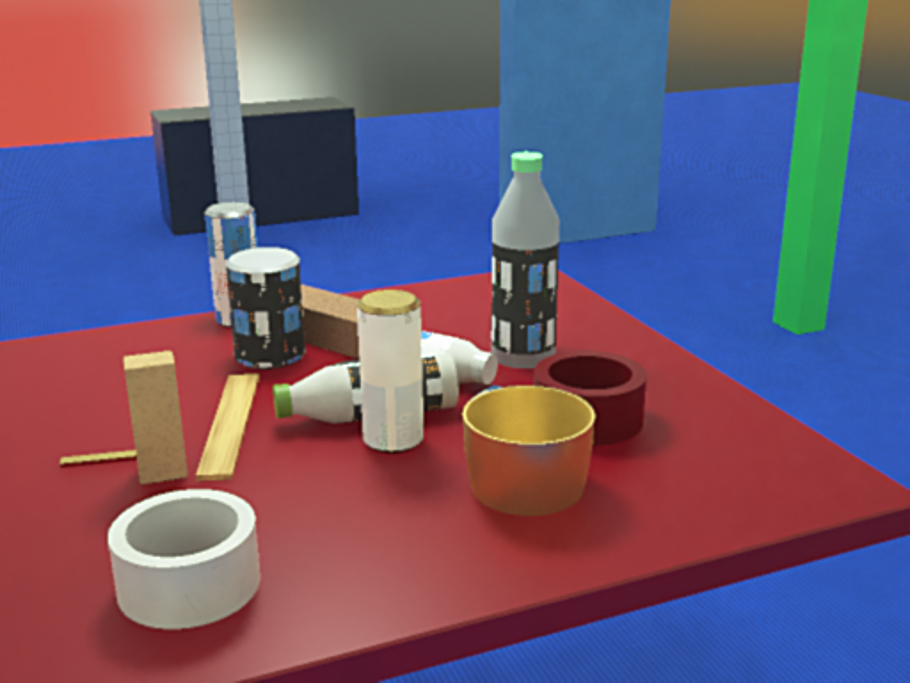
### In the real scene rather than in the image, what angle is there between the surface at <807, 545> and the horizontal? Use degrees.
89

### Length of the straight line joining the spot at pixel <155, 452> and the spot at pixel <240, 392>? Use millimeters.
169

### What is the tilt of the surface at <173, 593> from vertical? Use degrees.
0

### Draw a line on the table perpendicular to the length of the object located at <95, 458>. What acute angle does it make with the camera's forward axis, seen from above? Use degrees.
12

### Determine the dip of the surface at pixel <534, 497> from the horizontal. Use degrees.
82

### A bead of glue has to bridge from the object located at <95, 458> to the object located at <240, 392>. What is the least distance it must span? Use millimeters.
33

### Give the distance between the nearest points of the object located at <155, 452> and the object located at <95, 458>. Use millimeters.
15

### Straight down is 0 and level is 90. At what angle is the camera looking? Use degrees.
68

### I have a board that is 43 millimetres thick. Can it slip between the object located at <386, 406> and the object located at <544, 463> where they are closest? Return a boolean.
true

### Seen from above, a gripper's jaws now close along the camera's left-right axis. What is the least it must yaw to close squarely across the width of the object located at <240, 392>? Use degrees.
3

